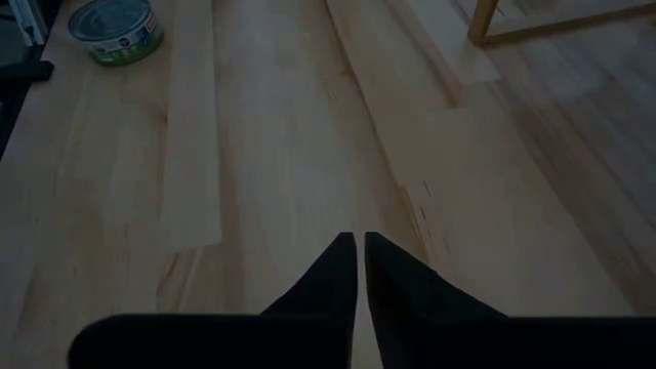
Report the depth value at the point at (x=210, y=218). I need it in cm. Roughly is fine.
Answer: Around 25 cm.
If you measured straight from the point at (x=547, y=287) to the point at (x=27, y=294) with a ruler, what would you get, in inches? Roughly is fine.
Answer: Looks like 14 in.
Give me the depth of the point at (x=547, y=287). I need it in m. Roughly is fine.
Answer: It's about 0.21 m away.
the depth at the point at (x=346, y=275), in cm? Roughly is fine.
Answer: Looks like 7 cm.
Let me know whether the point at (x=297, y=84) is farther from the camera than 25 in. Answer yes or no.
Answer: No
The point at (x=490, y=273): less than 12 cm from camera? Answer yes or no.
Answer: No
